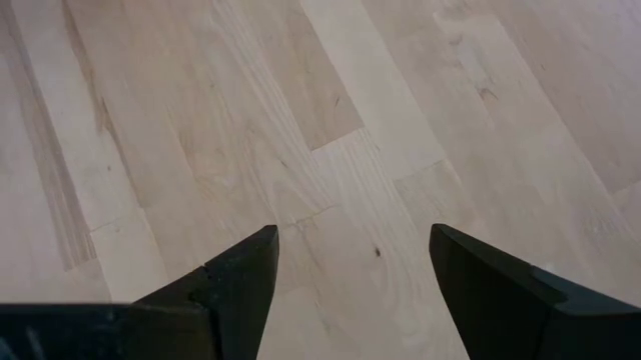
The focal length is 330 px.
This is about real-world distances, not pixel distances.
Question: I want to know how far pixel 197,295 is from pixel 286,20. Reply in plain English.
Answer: It's about 10.6 inches.

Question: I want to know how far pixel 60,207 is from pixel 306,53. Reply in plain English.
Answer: It's about 9.4 inches.

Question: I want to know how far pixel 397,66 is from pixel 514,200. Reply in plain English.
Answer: It's about 5.5 inches.

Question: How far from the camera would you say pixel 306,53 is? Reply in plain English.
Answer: I'd estimate 10.7 inches.

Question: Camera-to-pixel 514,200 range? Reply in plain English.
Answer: 9.7 inches or so.

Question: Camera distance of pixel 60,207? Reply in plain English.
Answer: It's roughly 10.3 inches from the lens.

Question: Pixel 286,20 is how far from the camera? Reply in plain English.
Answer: Around 10.9 inches.

